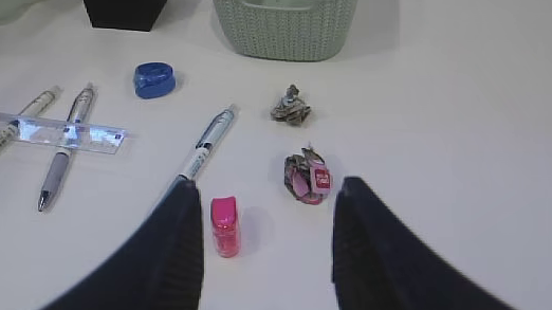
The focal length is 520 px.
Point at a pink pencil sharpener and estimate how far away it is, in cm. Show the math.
Location: (223, 207)
Endpoints: (223, 198), (228, 257)
Size in the image = √((228 − 223)² + (257 − 198)²) = 59 px
Real size ≈ 4.5 cm
Distance from the camera = focal length × real size / size in the image = 520 × 4.5 / 59 = 39.7 cm
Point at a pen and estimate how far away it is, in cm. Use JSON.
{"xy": [36, 107], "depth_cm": 50.7}
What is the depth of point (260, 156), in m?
0.460
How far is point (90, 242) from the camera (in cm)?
40.4
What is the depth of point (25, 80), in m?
0.547
